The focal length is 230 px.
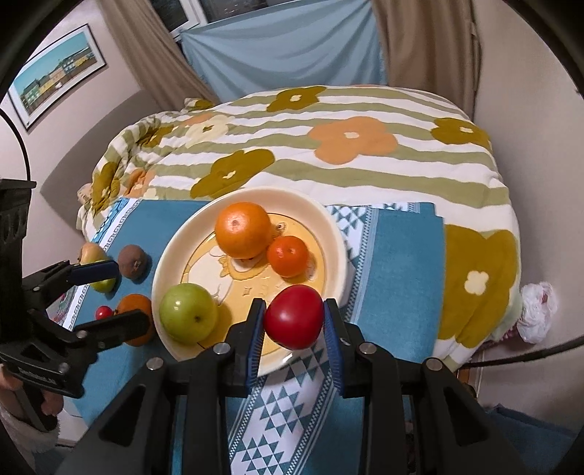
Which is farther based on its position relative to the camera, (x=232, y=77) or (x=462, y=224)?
(x=232, y=77)

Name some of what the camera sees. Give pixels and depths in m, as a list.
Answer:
- green apple [188,312]: 0.159 m
- small red fruit [104,311]: 0.226 m
- floral quilt [329,146]: 0.619 m
- red tomato-like fruit [294,316]: 0.104 m
- cream plate [329,227]: 0.197 m

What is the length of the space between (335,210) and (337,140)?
495 millimetres

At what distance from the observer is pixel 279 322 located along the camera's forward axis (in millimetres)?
103

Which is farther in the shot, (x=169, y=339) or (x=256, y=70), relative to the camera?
(x=256, y=70)

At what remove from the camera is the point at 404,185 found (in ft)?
1.547

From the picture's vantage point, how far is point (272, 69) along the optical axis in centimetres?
109.8

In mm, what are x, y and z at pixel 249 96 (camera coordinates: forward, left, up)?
(1020, 241, 855)

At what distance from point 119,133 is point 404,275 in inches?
54.36

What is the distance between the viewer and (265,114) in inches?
34.49

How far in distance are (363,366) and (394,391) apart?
0.018 meters

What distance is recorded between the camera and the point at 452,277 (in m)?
0.330

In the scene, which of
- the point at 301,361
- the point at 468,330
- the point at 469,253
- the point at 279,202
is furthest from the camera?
the point at 469,253

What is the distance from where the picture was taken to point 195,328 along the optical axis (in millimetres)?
160

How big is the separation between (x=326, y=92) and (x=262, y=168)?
0.551 metres

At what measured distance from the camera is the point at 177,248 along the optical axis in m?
0.239

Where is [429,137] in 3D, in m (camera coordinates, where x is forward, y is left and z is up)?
(0.545, -0.431, 0.353)

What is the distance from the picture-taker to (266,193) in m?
0.244
